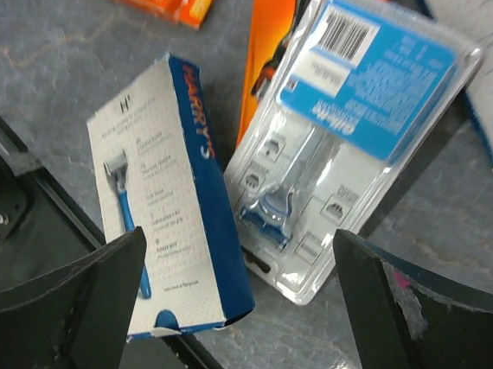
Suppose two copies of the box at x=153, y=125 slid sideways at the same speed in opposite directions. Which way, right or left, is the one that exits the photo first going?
Left
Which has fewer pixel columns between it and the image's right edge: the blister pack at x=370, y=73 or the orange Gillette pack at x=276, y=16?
The blister pack
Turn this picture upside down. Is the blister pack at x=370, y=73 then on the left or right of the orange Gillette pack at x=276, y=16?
Left
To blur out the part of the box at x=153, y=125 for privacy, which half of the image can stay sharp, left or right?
Right
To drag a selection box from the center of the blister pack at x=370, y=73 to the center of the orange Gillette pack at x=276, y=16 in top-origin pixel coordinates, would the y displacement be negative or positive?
Negative
